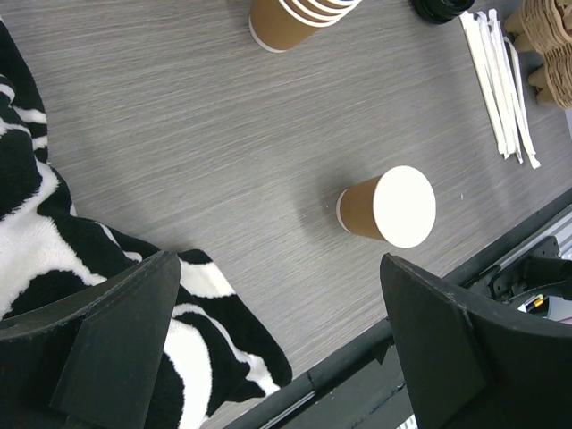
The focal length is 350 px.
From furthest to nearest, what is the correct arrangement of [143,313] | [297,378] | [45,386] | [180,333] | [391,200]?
[297,378] > [391,200] > [180,333] > [143,313] > [45,386]

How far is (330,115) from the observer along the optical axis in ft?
1.468

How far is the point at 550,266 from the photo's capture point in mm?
557

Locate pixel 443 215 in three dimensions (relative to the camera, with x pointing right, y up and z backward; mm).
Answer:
(239, 1, -532)

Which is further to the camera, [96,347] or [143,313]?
[143,313]

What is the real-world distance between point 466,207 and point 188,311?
467 millimetres

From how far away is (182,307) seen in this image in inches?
11.04

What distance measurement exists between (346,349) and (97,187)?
1.144 feet

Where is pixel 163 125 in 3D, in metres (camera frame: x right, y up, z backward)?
(-0.127, 0.093, -0.359)

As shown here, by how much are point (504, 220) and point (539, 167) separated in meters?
0.145

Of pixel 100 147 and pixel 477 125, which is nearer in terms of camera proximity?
pixel 100 147

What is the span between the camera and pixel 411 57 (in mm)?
513

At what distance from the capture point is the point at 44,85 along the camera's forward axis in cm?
31.5

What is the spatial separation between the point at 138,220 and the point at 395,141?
0.353 meters

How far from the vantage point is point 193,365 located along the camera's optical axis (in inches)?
10.30

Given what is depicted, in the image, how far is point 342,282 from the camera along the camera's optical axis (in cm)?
44.8

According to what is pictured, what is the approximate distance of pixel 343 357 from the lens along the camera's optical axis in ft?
1.493
